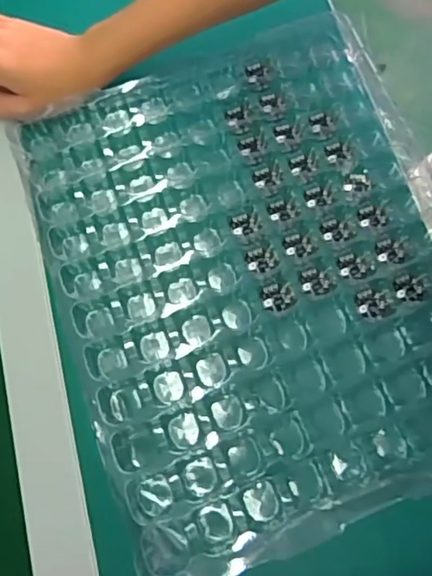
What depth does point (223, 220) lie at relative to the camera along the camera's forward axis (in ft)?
1.403

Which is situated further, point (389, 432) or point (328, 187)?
point (328, 187)

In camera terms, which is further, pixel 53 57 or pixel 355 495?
pixel 53 57

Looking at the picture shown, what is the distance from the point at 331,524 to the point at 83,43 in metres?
0.389

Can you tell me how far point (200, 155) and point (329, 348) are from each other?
186 mm

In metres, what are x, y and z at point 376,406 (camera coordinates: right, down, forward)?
(0.117, 0.085, 0.401)

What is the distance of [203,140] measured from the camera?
0.446 meters

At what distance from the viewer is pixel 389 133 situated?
1.444 feet

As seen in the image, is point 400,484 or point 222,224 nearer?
point 400,484

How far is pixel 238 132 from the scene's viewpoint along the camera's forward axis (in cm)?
44.9

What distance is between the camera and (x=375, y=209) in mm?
427

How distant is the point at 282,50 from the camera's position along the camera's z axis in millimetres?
456

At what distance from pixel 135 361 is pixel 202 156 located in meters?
0.172

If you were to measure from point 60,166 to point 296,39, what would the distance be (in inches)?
8.85

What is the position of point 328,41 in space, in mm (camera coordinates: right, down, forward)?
(102, -222, 472)

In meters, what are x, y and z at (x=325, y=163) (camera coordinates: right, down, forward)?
(0.089, -0.102, 0.434)

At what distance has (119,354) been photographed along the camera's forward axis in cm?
40.1

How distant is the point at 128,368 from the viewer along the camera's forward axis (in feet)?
1.312

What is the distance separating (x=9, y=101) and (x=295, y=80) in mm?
238

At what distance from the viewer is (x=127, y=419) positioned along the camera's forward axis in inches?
15.35

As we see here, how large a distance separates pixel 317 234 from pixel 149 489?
217 millimetres
